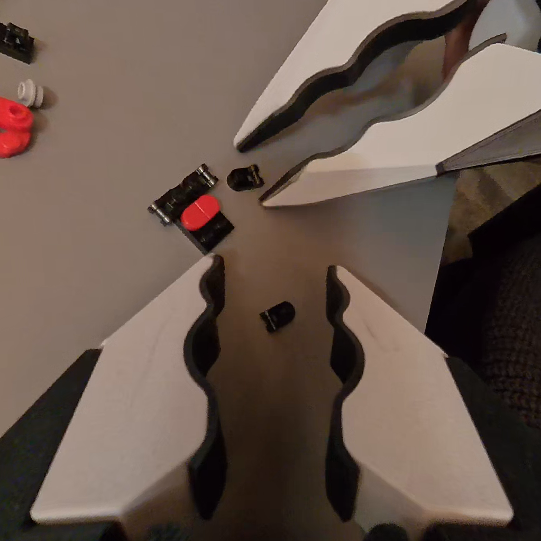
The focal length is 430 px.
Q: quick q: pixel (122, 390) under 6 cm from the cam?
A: No
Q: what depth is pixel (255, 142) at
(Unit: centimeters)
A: Approx. 17.4 cm
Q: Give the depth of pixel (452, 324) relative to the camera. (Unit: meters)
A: Approx. 0.221 m
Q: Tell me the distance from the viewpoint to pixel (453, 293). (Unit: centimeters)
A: Approx. 24.7 cm
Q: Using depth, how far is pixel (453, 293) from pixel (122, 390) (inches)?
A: Approx. 8.4 in
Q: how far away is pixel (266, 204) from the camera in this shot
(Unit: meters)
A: Approx. 0.169 m
